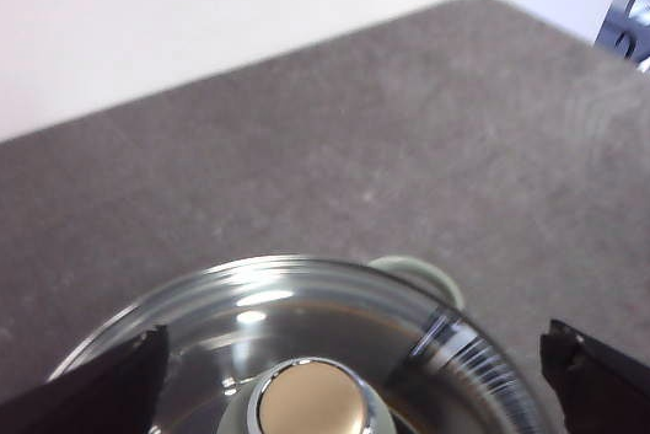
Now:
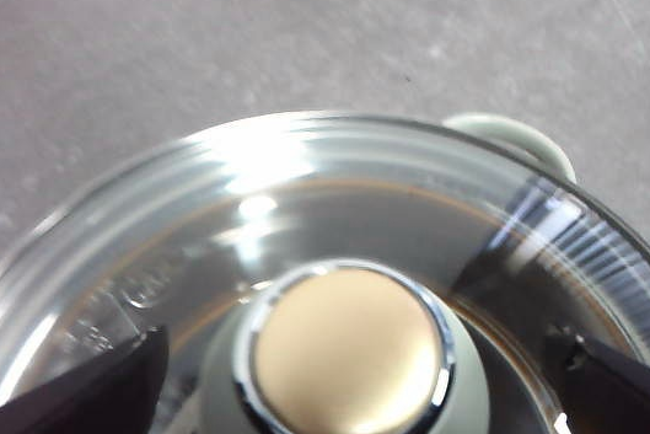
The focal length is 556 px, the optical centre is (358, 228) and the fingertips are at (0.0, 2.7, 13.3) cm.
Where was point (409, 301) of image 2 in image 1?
[351, 384]
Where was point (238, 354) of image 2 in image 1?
[252, 405]
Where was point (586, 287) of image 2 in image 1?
[480, 392]
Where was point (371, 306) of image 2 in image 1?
[328, 385]
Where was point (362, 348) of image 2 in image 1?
[322, 409]
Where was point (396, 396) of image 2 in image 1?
out of view
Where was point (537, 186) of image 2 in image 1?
[444, 314]
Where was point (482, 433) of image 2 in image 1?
out of view
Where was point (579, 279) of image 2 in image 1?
[475, 386]
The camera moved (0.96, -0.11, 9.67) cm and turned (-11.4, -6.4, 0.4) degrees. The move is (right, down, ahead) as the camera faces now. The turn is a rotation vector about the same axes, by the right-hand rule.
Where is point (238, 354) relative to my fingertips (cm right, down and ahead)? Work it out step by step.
Match in image 1: (252, 405)
Lens distortion: small
Corrected for the turn = (252, 405) rotated by (11.4, 6.4, -0.4) degrees = (319, 288)
Disparity in x = 319 - 238 = 81 px
Pixels from centre = 319 - 358 = -39 px
Depth = (focal length * move right - pixels from centre * move ahead) / disparity = (556 * 0.96 - (-39) * 9.67) / 81 = (533.76 - (-377.13)) / 81 = 910.89 / 81 = 11.2 cm
Right of the camera = (x - centre x) * depth / focal length = (238 - 358) * 11.2 / 556 = -2.4 cm
Down from the camera = (y - centre y) * depth / focal length = (354 - 228) * 11.2 / 556 = 2.5 cm
Offset = (right, down, depth) - fingertips = (-2.4, 2.5, 11.2) - (0.0, 2.7, 13.3) = (-2.4, -0.2, -2.1) cm
Between the fingers? maybe
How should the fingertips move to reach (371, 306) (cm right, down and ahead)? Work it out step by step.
Match in image 1: (328, 385)
Lens distortion: small
Corrected for the turn = (328, 385) rotated by (11.4, 6.4, -0.4) degrees = (391, 270)
Disparity in y = 270 - 306 = -36 px
Pixels from centre = 270 - 228 = 42 px
Depth = (focal length * move down - pixels from centre * move ahead) / disparity = (556 * (-0.11) - 42 * 9.67) / (-36) = (-61.16 - 406.14) / (-36) = -467.3 / (-36) = 13.0 cm
Right of the camera = (x - centre x) * depth / focal length = (371 - 358) * 13.0 / 556 = 0.3 cm
Down from the camera = (y - centre y) * depth / focal length = (306 - 228) * 13.0 / 556 = 1.8 cm
Offset = (right, down, depth) - fingertips = (0.3, 1.8, 13.0) - (0.0, 2.7, 13.3) = (0.3, -0.9, -0.3) cm
Between the fingers? yes
